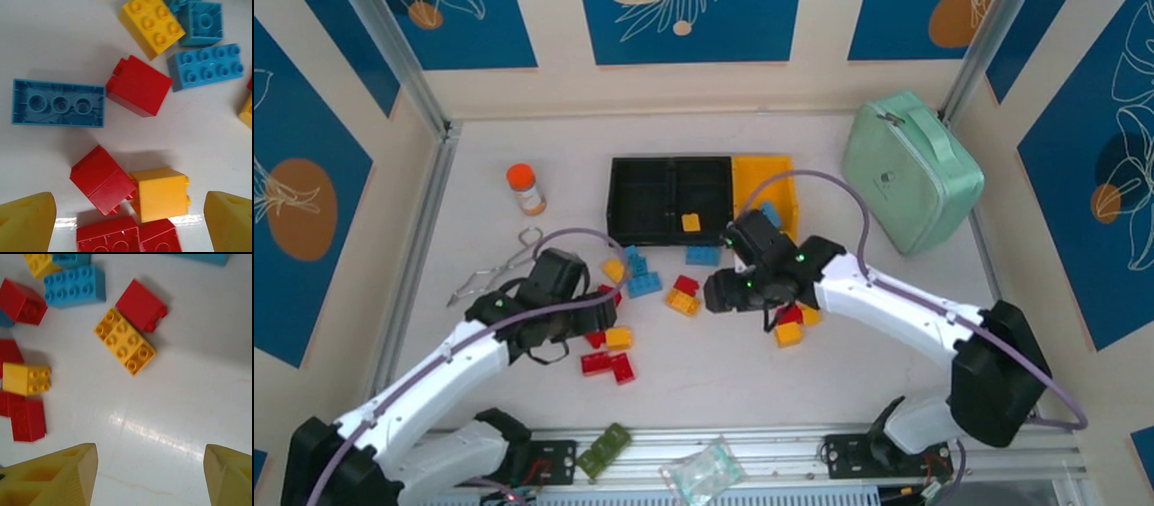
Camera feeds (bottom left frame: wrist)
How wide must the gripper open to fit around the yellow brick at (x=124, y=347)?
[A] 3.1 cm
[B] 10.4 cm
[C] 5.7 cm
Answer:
A
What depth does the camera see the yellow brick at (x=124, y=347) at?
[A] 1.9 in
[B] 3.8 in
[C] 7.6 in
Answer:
C
